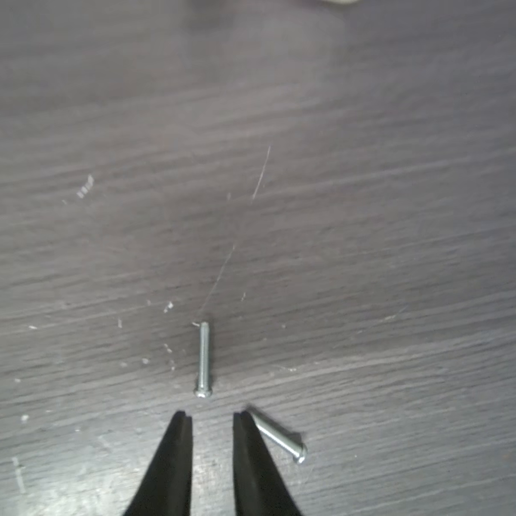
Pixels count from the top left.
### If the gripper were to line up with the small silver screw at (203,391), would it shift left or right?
left

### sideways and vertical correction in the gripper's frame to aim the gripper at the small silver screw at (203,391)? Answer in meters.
left 0.011 m and down 0.032 m

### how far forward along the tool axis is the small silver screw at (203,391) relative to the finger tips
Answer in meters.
roughly 0.039 m

